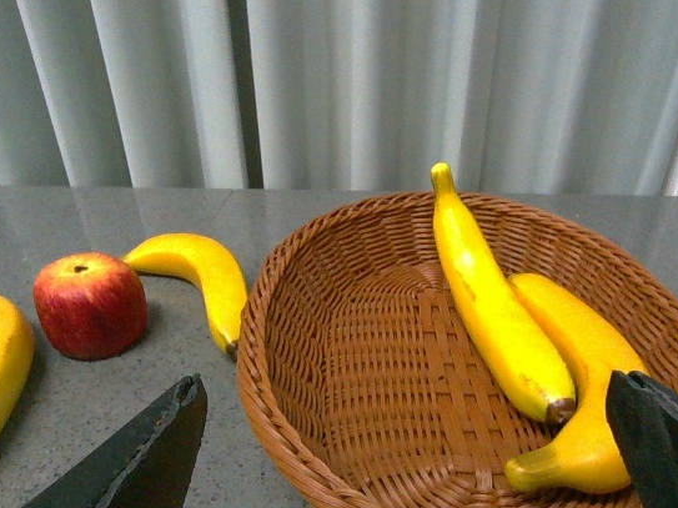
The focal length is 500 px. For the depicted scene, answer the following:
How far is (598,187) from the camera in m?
0.661

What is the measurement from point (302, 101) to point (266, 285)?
0.377 metres

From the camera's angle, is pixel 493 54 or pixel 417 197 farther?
pixel 493 54

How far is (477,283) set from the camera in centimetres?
33.3

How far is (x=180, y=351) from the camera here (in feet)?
1.171

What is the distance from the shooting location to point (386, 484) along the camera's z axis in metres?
0.245

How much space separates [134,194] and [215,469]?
0.458 metres

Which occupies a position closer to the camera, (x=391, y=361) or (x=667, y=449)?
(x=667, y=449)

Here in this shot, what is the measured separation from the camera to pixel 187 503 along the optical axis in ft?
0.819

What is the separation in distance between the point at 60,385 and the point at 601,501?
12.85 inches

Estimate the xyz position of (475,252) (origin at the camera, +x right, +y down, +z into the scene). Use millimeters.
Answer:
(96, -1, 347)

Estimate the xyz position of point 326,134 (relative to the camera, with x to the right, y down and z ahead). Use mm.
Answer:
(-16, -156, 656)

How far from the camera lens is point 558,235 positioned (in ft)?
1.269

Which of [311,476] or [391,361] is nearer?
[311,476]

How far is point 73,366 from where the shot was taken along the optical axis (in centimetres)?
34.4

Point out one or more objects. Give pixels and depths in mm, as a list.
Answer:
- banana (195,275): 404 mm
- table apple (89,303): 327 mm

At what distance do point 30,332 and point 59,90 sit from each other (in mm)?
384

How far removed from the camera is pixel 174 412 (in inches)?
3.24
